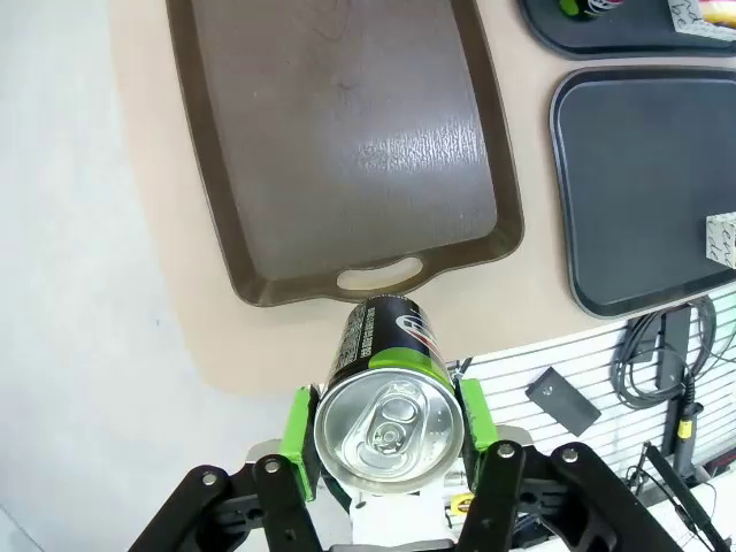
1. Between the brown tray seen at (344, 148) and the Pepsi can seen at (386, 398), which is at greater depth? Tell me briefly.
The brown tray is deeper.
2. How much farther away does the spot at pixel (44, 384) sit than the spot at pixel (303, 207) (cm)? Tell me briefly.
Roughly 83.8 cm farther from the camera.
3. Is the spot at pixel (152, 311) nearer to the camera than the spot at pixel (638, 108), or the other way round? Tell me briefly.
The spot at pixel (638, 108), I think.
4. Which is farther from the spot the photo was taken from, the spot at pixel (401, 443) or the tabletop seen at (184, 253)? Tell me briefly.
I think the tabletop seen at (184, 253).
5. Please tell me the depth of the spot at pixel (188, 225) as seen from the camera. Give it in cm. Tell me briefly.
It's 41.0 cm away.
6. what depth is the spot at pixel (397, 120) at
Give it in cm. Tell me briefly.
Approximately 37.0 cm.
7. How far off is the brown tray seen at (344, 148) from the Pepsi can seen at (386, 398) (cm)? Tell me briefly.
Best guess: 29.6 cm.
